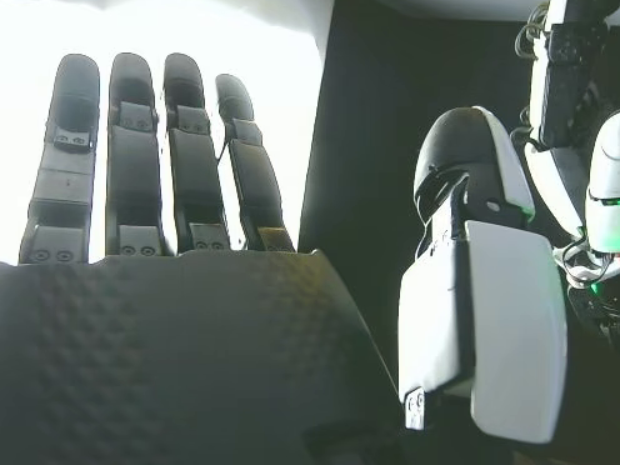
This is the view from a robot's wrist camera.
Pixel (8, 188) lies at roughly 339 millimeters from the camera.
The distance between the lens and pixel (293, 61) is 530 millimeters.
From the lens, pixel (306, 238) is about 653 millimeters away.
